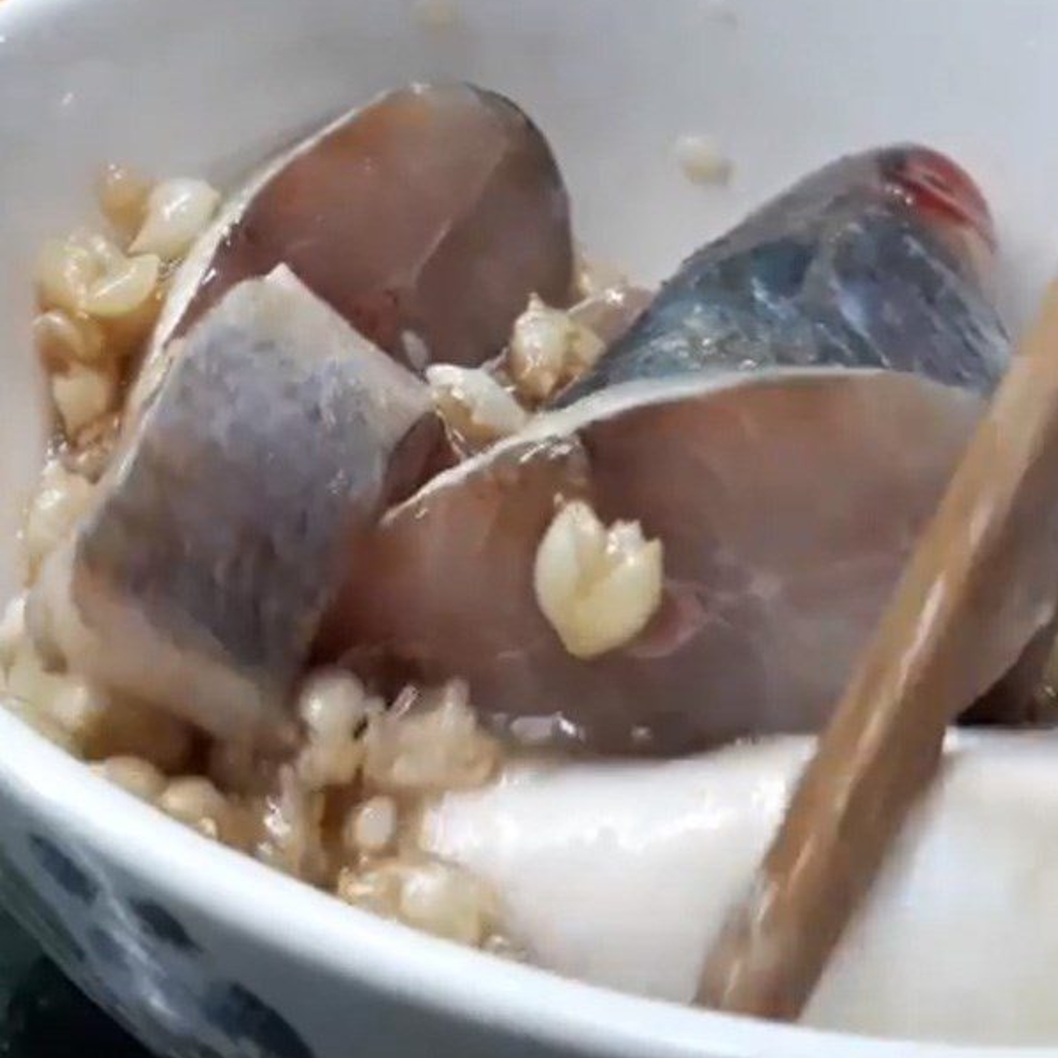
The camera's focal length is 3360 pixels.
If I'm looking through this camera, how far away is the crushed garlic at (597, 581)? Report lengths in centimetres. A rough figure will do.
32
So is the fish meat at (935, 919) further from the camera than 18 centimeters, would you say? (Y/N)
Y
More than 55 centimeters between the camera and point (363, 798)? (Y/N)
N
